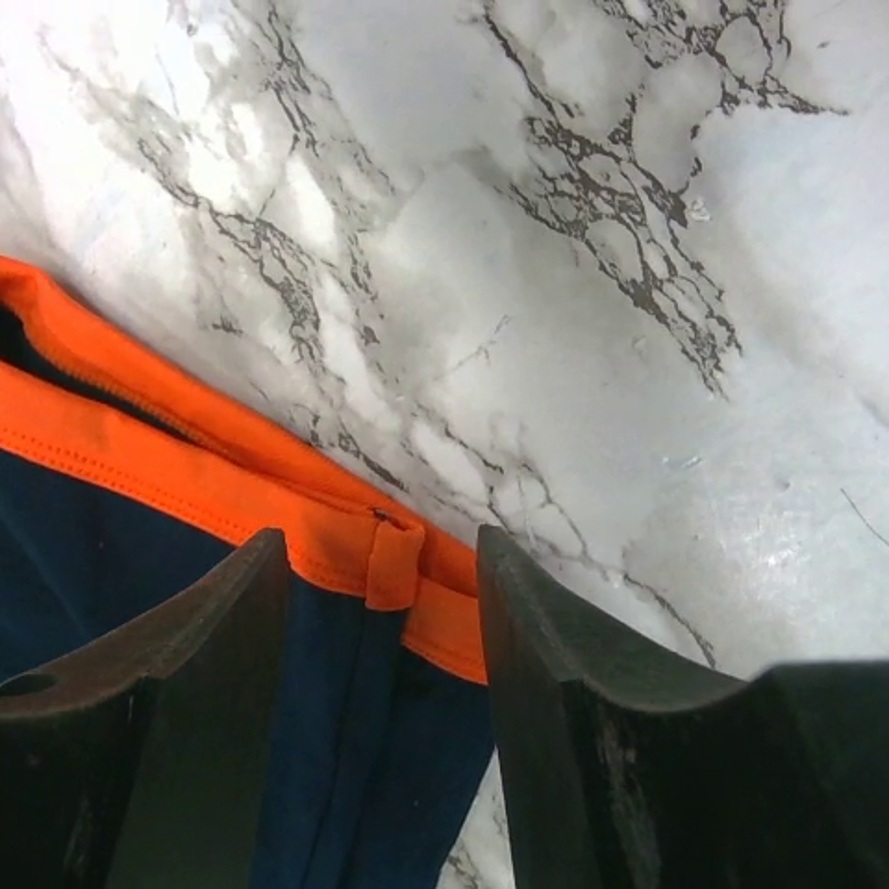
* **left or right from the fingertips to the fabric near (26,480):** left
